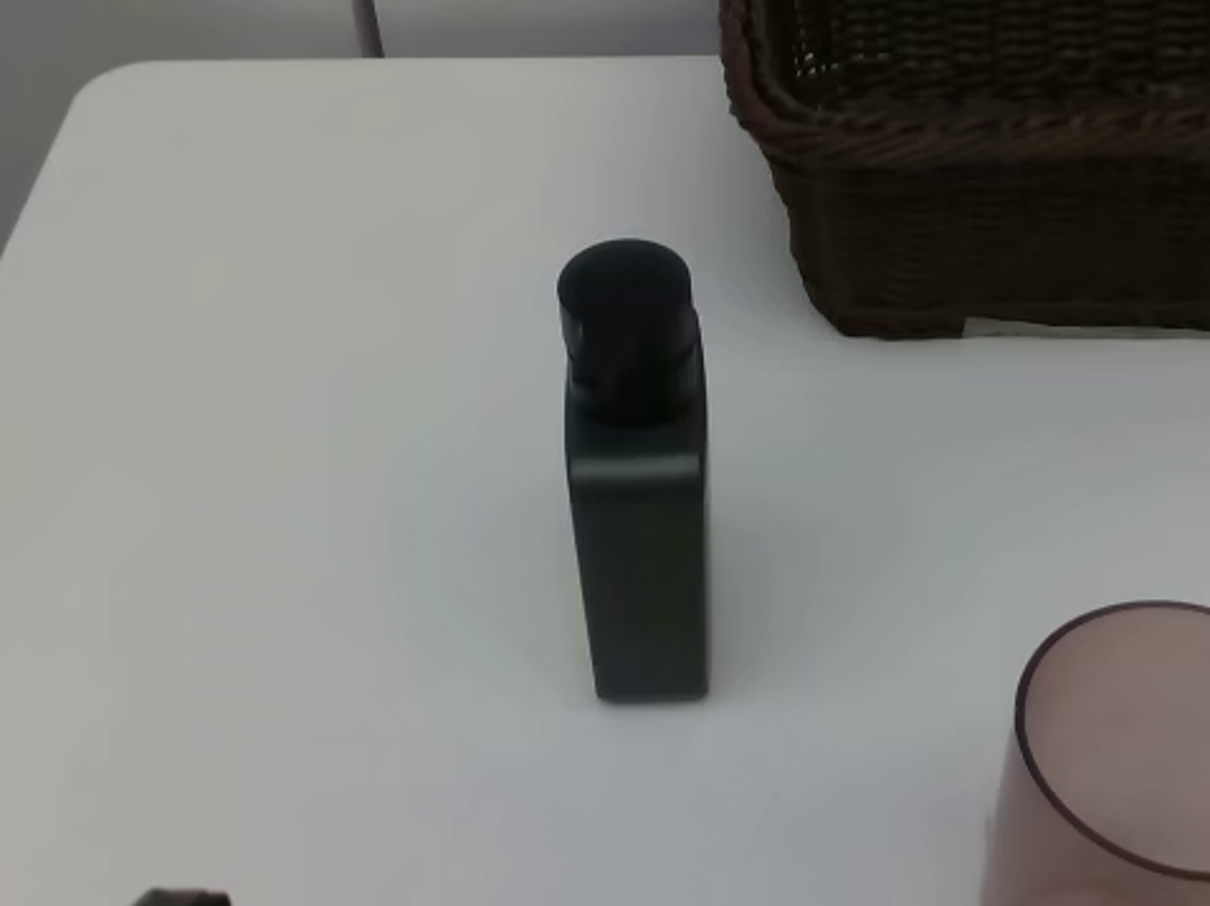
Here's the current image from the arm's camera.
Q: Put a dot at the midpoint of the mauve cup and the dark pump bottle at <634, 403>: is the mauve cup to the dot's left or right?
A: Right.
Q: To nest the mauve cup onto the dark pump bottle at <634, 403>, which horizontal direction must the mauve cup move as the camera sees it: left or right?
A: Left.
Q: Swinging the camera right or left would put the dark brown basket at <1196, 132> closer to the centre of view. Which is it?
A: Right.
